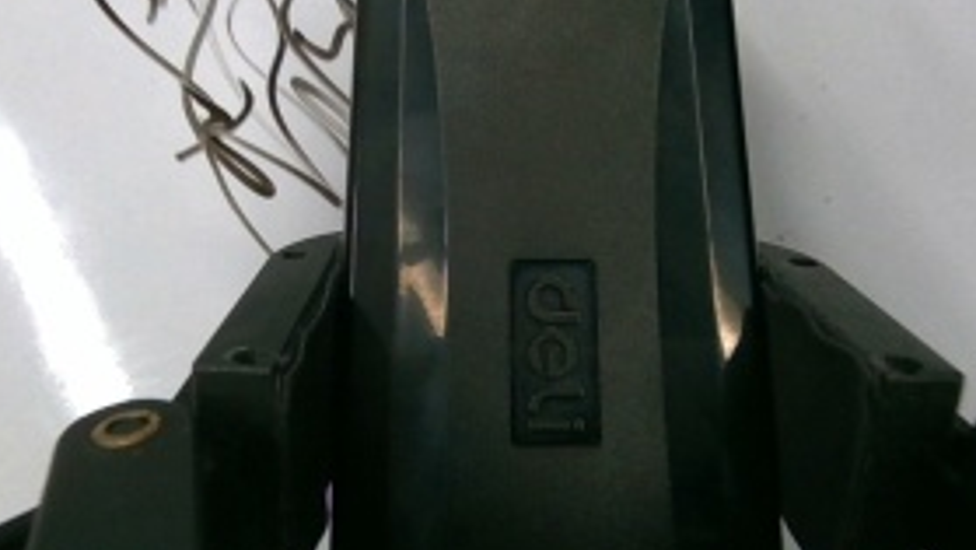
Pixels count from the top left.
longest side of the small embossed logo near column 557, row 380: 2 cm.
